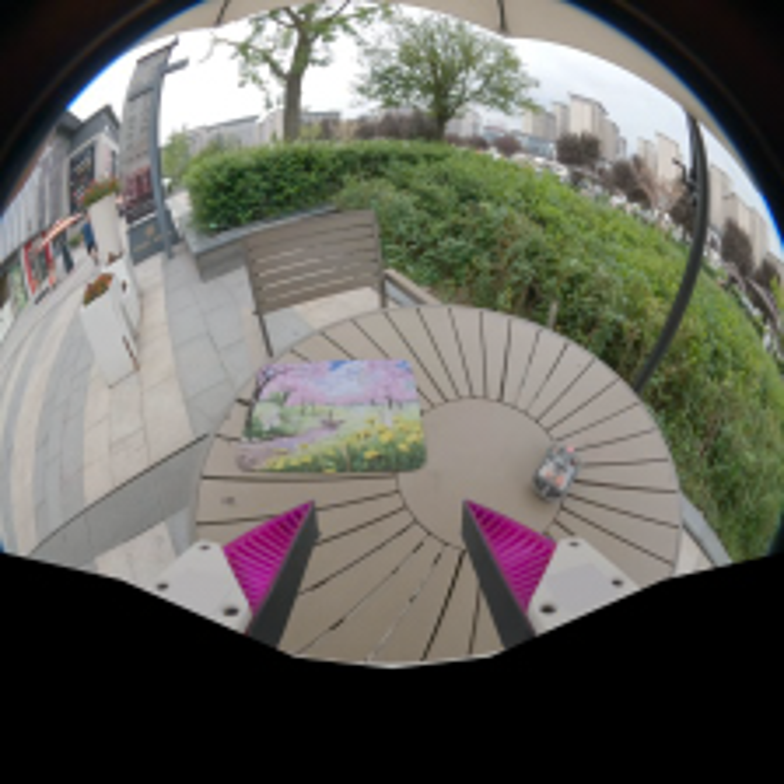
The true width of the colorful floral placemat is 0.263 m.
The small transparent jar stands 0.029 m high.
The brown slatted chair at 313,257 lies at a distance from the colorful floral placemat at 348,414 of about 0.754 m.
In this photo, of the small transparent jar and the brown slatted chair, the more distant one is the brown slatted chair.
